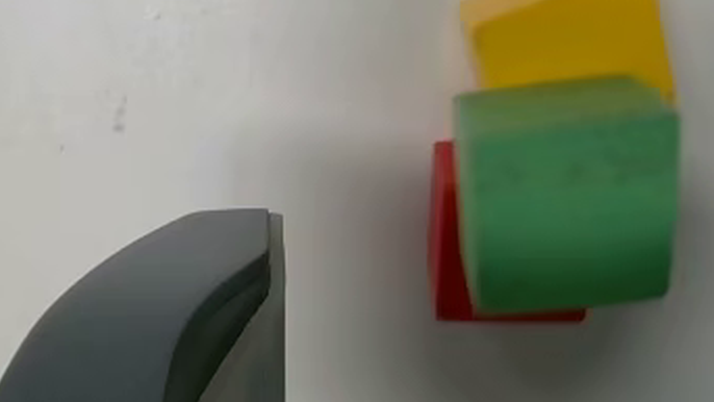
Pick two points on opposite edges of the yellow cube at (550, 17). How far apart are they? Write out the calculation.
Physical span: about 4.7 cm
Edges: (460, 11), (661, 26)
Span in the image = sqrt((661 - 460)^2 + (26 - 11)^2) = 202 px
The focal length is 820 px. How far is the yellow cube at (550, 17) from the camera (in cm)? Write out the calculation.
Distance from the camera = focal length * physical span / span in the image = 820 * 4.7 / 202 = 19.1 cm
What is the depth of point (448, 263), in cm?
22.7
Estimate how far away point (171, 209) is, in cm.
25.9
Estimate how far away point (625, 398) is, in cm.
27.2
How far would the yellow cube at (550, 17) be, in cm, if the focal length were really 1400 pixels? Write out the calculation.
Distance from the camera = focal length * physical span / span in the image = 1400 * 4.7 / 202 = 32.6 cm
